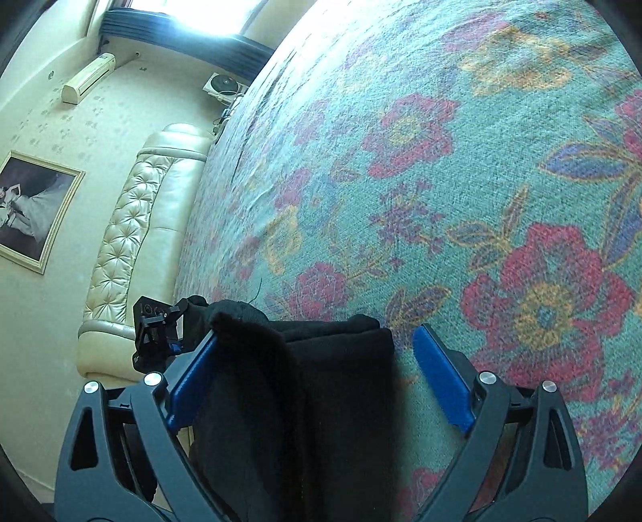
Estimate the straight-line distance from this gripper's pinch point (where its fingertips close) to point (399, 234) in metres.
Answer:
0.07

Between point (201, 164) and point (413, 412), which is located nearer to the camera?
point (413, 412)

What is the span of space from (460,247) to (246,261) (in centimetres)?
28.2

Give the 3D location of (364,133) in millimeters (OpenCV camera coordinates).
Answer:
(36, -104, 184)

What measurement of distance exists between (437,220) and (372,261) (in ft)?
0.16

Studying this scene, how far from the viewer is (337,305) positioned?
164mm

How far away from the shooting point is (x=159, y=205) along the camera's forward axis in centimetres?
131.7

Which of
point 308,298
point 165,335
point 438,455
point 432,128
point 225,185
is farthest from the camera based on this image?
point 225,185

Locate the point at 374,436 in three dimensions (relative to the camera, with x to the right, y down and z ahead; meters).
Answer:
(0.027, 0.089, 0.099)

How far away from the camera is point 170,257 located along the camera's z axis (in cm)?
123.2

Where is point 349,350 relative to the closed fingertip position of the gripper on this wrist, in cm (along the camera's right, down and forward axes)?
(1.2, 0.7, -1.7)

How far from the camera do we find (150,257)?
118.2 cm

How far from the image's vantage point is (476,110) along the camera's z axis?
0.10m

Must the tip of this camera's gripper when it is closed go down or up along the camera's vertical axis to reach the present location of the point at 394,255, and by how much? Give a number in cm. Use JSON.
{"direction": "up", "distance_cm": 3.9}

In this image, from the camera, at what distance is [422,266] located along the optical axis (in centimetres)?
11.9

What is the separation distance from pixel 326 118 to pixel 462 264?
0.23 meters

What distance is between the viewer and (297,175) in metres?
0.27

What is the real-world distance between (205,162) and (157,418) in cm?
189.6

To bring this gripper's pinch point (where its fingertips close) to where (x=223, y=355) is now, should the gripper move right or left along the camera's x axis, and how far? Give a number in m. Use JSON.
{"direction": "left", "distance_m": 0.045}

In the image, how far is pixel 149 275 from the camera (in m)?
1.14

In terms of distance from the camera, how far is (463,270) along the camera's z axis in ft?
0.33

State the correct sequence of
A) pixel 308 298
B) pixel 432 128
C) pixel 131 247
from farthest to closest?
pixel 131 247, pixel 308 298, pixel 432 128

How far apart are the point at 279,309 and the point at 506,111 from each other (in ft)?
0.77

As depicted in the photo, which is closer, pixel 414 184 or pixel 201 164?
pixel 414 184

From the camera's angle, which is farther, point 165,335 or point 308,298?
point 165,335

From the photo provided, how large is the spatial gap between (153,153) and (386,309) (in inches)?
78.97

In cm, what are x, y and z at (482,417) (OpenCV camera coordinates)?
(4.4, 4.4, 4.7)
